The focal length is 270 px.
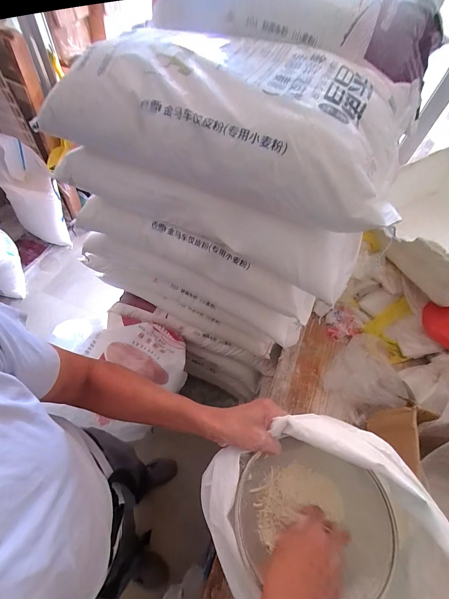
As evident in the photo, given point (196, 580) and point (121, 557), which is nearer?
point (121, 557)

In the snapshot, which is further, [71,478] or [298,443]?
[298,443]

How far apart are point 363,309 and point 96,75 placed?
1007mm

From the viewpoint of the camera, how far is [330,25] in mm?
676

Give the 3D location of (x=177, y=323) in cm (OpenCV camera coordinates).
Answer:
(-19.6, 10.1, 107.9)

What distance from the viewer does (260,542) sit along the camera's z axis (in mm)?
382

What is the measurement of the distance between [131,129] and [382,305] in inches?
37.53

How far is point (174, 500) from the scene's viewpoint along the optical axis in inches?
48.16

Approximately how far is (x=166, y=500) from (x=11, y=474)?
51.31 inches

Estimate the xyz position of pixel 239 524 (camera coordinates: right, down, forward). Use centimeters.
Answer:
(2.0, 31.5, 36.0)

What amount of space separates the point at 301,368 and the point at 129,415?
0.656 metres

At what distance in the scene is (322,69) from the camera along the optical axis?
1.794 ft

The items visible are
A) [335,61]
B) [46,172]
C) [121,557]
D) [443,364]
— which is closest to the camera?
[121,557]

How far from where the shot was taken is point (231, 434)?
1.256 ft

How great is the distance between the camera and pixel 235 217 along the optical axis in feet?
1.863

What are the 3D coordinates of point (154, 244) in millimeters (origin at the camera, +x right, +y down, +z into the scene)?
(-199, -152, 760)

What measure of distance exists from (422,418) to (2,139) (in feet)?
6.974

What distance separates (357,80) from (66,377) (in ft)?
2.516

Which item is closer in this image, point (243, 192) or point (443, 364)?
point (243, 192)

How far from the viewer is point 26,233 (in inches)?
71.40

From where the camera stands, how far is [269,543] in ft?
1.259

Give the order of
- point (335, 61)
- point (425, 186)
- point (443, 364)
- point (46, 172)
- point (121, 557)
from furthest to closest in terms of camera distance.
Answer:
point (46, 172) → point (425, 186) → point (443, 364) → point (335, 61) → point (121, 557)

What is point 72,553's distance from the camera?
27.3 cm
